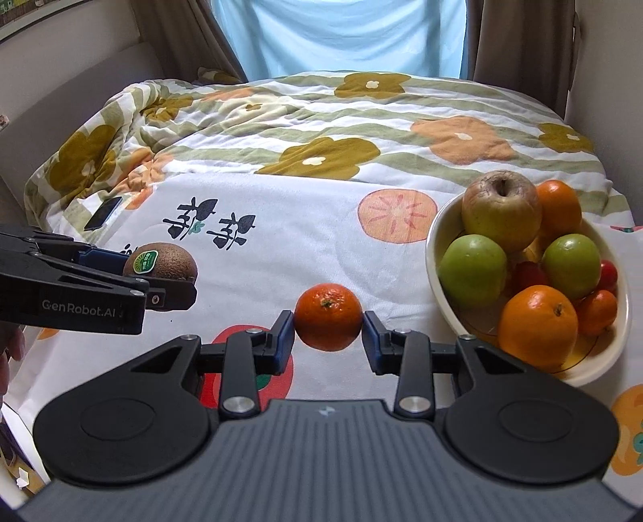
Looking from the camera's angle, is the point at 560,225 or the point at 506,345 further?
the point at 560,225

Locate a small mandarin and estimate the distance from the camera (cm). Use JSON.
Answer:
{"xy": [328, 316], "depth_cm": 12.8}

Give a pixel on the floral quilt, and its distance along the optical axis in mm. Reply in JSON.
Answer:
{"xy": [322, 121], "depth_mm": 864}

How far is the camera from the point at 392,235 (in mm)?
273

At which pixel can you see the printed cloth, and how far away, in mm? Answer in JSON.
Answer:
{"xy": [281, 249], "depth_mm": 278}

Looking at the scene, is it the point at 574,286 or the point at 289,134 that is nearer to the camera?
the point at 574,286

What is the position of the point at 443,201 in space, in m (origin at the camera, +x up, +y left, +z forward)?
(0.049, -0.126, 0.299)

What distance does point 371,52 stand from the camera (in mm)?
1251

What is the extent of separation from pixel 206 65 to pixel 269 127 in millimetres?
1006

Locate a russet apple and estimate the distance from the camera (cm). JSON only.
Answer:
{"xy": [500, 209], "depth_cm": 19.6}

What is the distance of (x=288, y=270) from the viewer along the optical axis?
0.855ft

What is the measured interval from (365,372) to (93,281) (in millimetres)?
172

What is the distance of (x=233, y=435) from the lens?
4.7cm

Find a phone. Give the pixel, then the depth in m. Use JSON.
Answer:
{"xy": [103, 213], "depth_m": 0.696}

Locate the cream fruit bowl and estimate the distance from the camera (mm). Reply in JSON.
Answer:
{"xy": [436, 257], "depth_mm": 212}

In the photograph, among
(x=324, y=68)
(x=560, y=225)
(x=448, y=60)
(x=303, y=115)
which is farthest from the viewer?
(x=324, y=68)

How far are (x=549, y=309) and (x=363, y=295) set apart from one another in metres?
0.141

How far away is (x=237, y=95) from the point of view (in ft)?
3.361

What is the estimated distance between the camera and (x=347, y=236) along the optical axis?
0.279m

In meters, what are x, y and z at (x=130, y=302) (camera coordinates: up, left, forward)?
(-0.023, 0.081, 0.104)

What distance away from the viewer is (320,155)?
0.706m

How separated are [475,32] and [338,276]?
137.6cm

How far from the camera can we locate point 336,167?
65.6 centimetres
